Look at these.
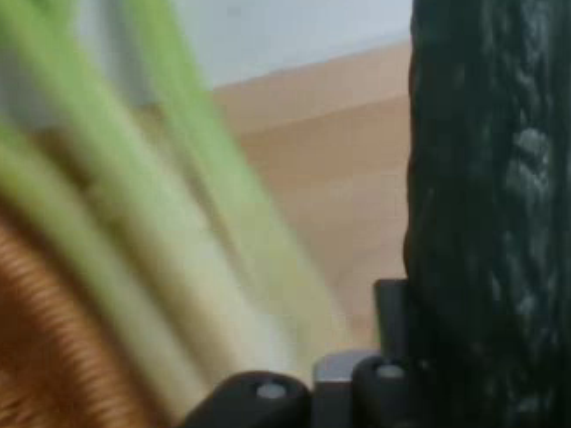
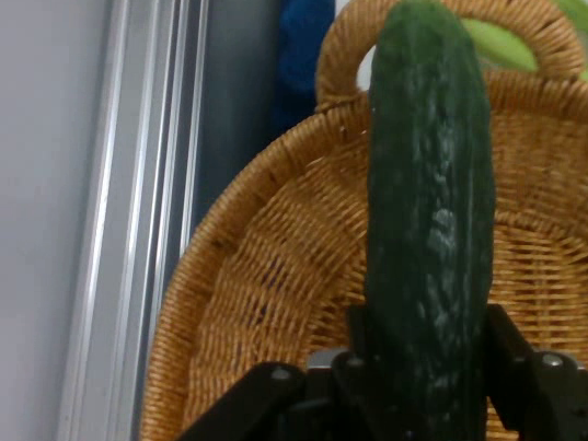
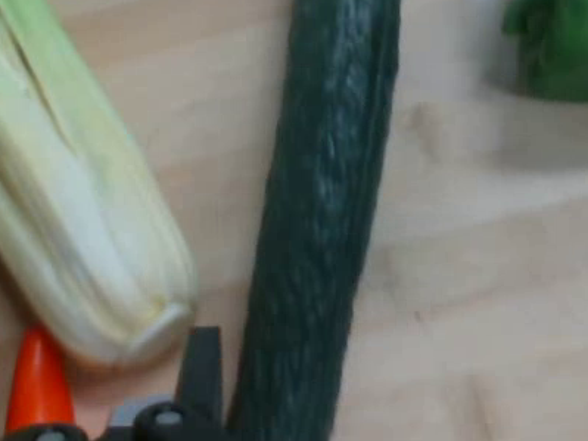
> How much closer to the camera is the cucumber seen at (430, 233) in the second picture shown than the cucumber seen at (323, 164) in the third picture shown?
142 mm.
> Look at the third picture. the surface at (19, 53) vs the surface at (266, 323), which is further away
The surface at (19, 53).
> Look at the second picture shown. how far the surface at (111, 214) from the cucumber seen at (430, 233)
297 mm.
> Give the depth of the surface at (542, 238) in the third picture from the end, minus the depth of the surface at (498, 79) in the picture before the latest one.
-137 mm.
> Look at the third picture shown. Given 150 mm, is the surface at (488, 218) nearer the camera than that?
No.
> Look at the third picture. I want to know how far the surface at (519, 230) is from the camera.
314 mm.
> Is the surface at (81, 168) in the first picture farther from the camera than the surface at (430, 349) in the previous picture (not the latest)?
Yes.
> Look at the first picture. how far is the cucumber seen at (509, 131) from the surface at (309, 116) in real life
219 mm.
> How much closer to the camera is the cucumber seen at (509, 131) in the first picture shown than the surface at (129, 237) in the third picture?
147 mm.
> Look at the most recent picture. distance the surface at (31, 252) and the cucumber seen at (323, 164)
102 mm.
